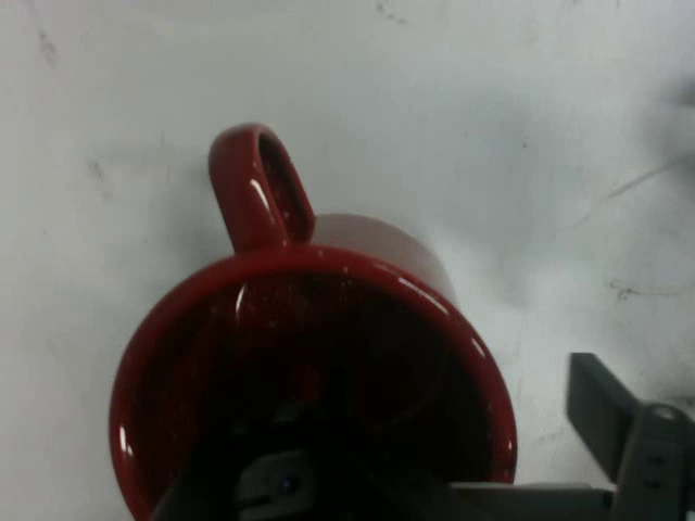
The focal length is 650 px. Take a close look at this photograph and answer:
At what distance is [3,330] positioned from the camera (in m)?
0.26

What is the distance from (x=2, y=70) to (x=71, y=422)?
0.446 feet

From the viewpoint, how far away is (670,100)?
0.22 metres

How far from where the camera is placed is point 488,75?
0.22 metres

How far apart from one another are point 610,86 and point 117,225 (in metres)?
0.18

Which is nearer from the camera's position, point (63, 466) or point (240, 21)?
point (240, 21)

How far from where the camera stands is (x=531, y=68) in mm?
222

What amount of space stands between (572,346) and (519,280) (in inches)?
1.25

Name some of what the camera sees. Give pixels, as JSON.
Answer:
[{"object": "handle", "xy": [262, 190]}]

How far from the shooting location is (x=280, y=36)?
0.23 meters

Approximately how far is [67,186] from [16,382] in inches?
3.25

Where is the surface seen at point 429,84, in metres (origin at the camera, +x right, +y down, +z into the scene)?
(0.028, -0.060, 0.225)

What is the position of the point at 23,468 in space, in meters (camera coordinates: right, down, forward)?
(-0.132, 0.085, 0.269)

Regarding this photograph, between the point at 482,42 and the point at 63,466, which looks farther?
the point at 63,466

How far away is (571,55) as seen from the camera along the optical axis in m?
0.22

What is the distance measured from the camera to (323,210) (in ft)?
0.78

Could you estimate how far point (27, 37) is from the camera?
23.1 cm

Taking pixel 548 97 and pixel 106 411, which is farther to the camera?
pixel 106 411
